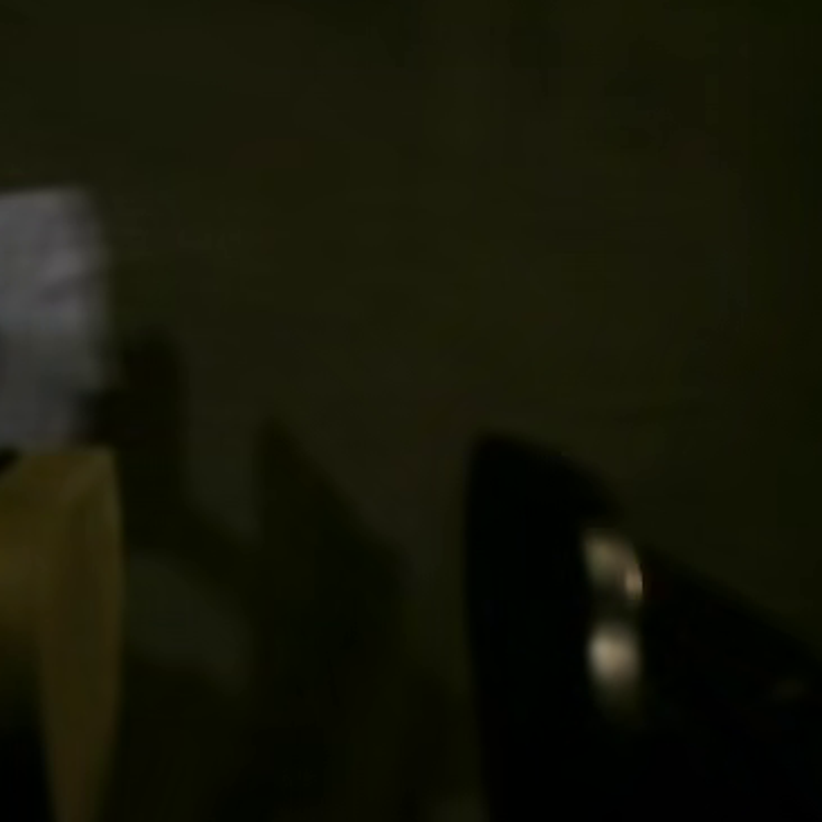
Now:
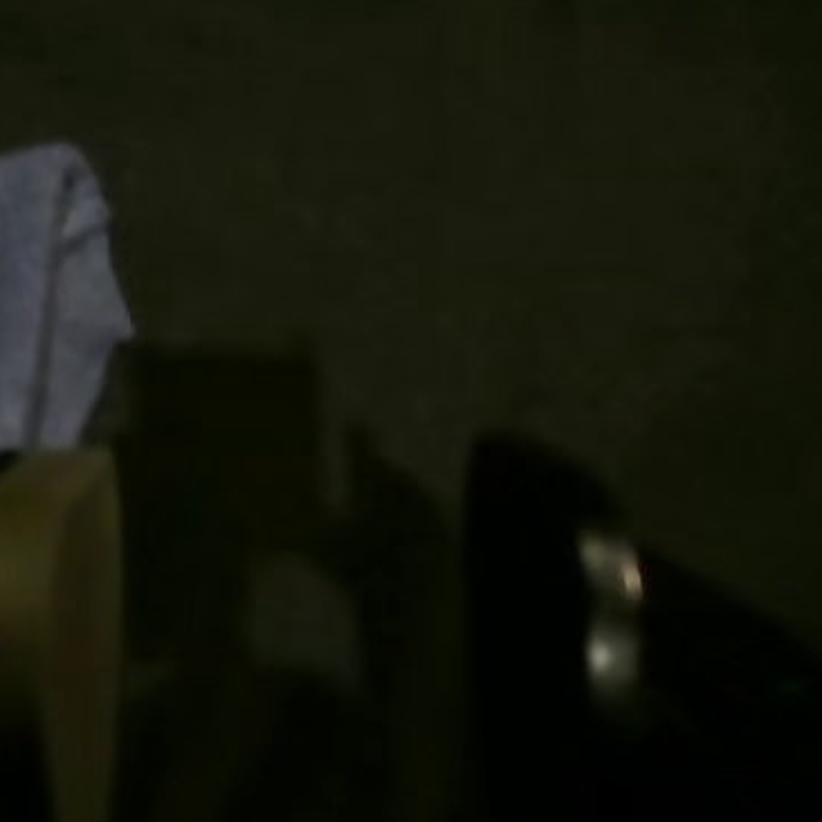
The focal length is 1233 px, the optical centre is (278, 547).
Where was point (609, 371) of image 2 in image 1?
[569, 447]
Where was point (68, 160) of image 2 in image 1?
[62, 206]
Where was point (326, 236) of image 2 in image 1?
[303, 296]
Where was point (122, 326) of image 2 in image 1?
[92, 379]
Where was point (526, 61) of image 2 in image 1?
[506, 134]
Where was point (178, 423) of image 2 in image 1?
[146, 478]
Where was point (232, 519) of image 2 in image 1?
[195, 579]
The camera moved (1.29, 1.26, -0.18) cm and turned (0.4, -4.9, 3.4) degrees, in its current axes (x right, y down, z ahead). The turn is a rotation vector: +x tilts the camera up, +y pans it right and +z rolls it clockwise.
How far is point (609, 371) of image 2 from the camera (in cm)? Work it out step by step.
Match in image 1: (569, 447)
Lens distortion: small
With the camera's turn undone = (569, 447) rotated by (-0.4, 4.9, -3.4) degrees = (676, 433)
Shift in x = 676 - 609 = 67 px
Pixels from centre = 676 - 278 = 398 px
Depth = (focal length * move right - pixels from centre * move ahead) / shift = (1233 * 1.29 - 398 * (-0.18)) / 67 = (1590.57 - (-71.64)) / 67 = 1662.21 / 67 = 24.8 cm
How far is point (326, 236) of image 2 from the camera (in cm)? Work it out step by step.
Match in image 1: (303, 296)
Lens distortion: small
With the camera's turn undone = (303, 296) rotated by (-0.4, 4.9, -3.4) degrees = (394, 300)
Shift in x = 394 - 326 = 68 px
Pixels from centre = 394 - 278 = 116 px
Depth = (focal length * move right - pixels from centre * move ahead) / shift = (1233 * 1.29 - 116 * (-0.18)) / 68 = (1590.57 - (-20.88)) / 68 = 1611.45 / 68 = 23.7 cm
